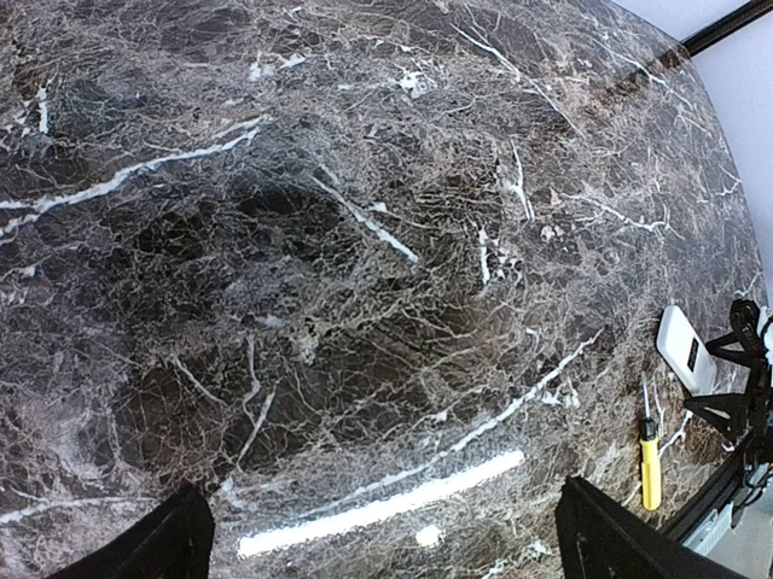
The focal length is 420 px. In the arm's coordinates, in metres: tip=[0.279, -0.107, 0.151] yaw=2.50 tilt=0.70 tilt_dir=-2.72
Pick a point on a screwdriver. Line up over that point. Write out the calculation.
Screwdriver: pixel (650, 458)
Going straight down, the gripper lands at: (289, 431)
Offset right in the picture ≈ 0.324 m
Offset up in the picture ≈ -0.068 m
Picture right, in the arm's axes = (cos(yaw), sin(yaw)) = (cos(2.50), sin(2.50)) = (-0.801, 0.598)
Picture up, in the arm's axes = (-sin(yaw), cos(yaw)) = (-0.598, -0.801)
Move = offset right · picture right + offset up · picture up = 0.324 · (-0.801, 0.598) + (-0.068) · (-0.598, -0.801) = (-0.219, 0.248) m
New position = tip + move = (0.279, -0.107) + (-0.219, 0.248) = (0.060, 0.141) m
Length of the move = √((-0.219)² + 0.248²) = 0.331 m
Lined up before the move (within 0.02 m)? 0.331 ≥ 0.02, so no
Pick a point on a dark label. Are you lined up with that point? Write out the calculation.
Dark label: pixel (693, 350)
Going straight down, the gripper lands at: (289, 431)
Offset right in the picture ≈ 0.409 m
Offset up in the picture ≈ 0.032 m
Picture right, in the arm's axes = (cos(yaw), sin(yaw)) = (cos(2.50), sin(2.50)) = (-0.801, 0.598)
Picture up, in the arm's axes = (-sin(yaw), cos(yaw)) = (-0.598, -0.801)
Move = offset right · picture right + offset up · picture up = 0.409 · (-0.801, 0.598) + 0.032 · (-0.598, -0.801) = (-0.347, 0.219) m
New position = tip + move = (0.279, -0.107) + (-0.347, 0.219) = (-0.068, 0.112) m
Length of the move = √((-0.347)² + 0.219²) = 0.410 m
Lined up (within 0.02 m)? 0.410 ≥ 0.02, so no
